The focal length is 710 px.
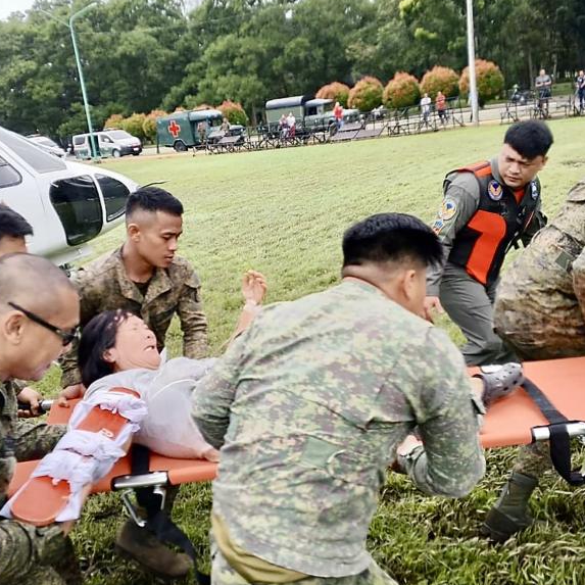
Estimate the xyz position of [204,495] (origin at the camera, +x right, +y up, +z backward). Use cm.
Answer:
(-41, -94, -327)

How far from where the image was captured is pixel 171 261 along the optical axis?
3.31 meters

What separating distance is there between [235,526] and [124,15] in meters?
60.4

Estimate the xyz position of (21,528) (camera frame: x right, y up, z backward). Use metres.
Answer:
(-0.66, -0.58, -1.73)

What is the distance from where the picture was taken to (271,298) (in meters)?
6.07

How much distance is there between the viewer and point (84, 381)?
8.67ft

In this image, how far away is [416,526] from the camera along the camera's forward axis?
113 inches

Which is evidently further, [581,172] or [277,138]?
[277,138]

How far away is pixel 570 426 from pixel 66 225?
4266 mm

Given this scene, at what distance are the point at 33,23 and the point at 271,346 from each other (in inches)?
2481

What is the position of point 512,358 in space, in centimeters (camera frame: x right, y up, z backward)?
(110, -33, -354)

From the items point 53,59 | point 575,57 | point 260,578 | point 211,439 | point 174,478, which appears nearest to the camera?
point 260,578

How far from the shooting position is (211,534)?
1.60 m

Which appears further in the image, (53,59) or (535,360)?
(53,59)

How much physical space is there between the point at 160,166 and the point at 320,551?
22.7 meters

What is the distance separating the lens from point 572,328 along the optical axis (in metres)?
2.81

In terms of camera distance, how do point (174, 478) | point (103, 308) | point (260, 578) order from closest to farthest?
point (260, 578) < point (174, 478) < point (103, 308)

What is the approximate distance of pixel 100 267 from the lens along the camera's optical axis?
330cm

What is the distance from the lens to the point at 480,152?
1433 centimetres

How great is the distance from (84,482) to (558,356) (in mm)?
1990

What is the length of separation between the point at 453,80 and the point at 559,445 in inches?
1170

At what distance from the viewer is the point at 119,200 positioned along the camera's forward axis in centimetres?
592

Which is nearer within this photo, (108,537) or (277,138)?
(108,537)
